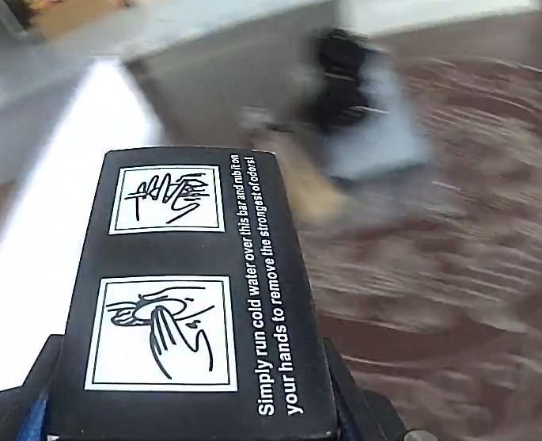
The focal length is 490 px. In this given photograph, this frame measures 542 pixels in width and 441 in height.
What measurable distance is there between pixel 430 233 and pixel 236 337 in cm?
23.0

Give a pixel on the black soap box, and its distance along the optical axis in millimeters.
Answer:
[191, 304], 111 millimeters

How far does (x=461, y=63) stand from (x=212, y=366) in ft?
1.299

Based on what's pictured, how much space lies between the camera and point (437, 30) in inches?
17.66

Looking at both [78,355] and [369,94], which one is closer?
[78,355]

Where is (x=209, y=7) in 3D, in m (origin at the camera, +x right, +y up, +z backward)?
(-0.260, 0.992, -2.111)

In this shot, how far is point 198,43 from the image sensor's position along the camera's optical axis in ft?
2.051

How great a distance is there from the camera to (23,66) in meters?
2.723

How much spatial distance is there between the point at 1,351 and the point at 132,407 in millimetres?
240

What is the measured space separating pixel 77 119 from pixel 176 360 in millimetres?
342

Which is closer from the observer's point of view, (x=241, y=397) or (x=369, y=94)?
(x=241, y=397)

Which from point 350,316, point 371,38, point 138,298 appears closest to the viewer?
point 138,298

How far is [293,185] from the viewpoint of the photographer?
1.188 ft

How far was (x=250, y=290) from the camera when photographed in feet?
0.377

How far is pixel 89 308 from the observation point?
107mm

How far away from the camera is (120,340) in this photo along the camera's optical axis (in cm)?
10.1

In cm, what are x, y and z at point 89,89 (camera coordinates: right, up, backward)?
(-16.2, 12.1, -41.1)

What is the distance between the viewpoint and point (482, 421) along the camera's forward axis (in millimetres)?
219
